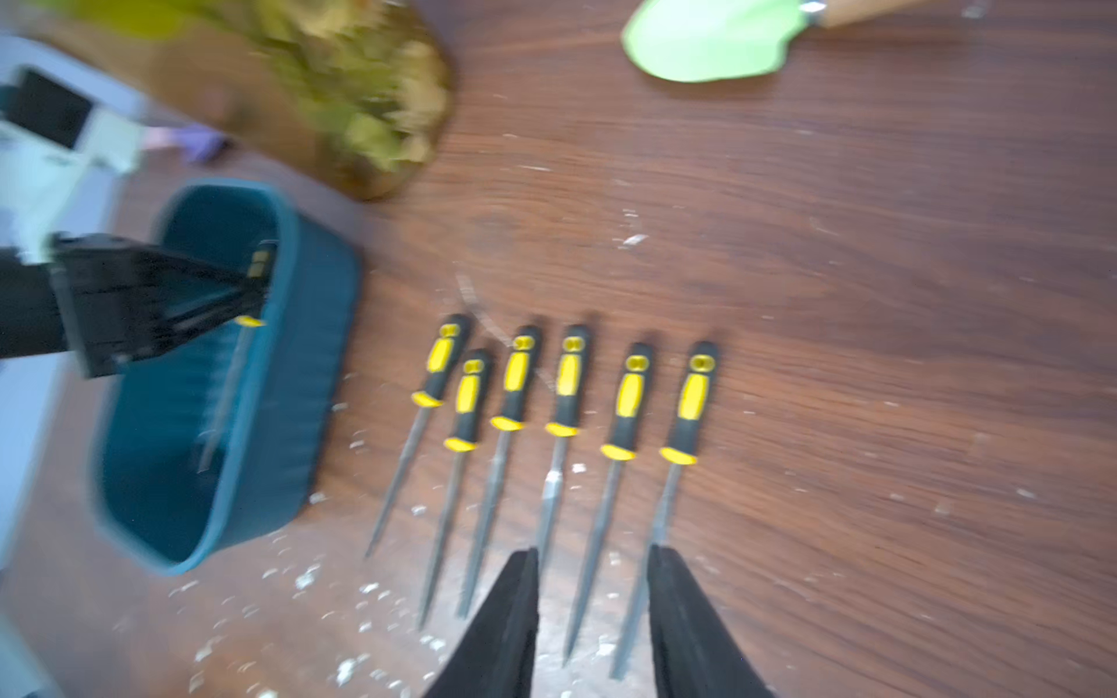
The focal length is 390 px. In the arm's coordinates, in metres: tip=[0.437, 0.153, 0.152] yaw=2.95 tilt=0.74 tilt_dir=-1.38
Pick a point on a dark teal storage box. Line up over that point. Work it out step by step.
Dark teal storage box: at (176, 512)
Going straight down, the gripper lands at: (573, 573)
Error right in the image ≈ -0.379 m
Error up in the image ≈ -0.026 m (as if seen from straight overhead; perspective puts the point's pixel above the landing spot)
Image right, in the arm's axes = (cos(yaw), sin(yaw)) = (cos(2.95), sin(2.95)) = (-0.982, 0.190)
Image up, in the arm's axes = (-sin(yaw), cos(yaw)) = (-0.190, -0.982)
Move = error right × image right + error up × image up = -0.379 × (-0.982, 0.190) + (-0.026) × (-0.190, -0.982) = (0.377, -0.046) m
New position = tip + move = (0.437, 0.153) + (0.377, -0.046) = (0.814, 0.107) m
Distance to move = √(0.377² + (-0.046)²) = 0.380 m
Lined up before the move (within 0.02 m)? 0.380 ≥ 0.02, so no
